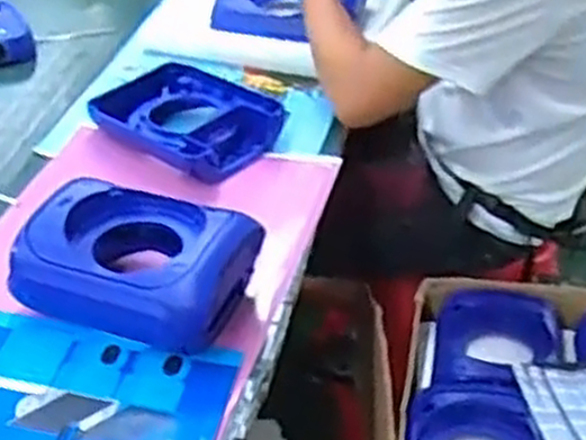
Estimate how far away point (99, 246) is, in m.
0.872
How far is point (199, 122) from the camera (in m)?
1.149
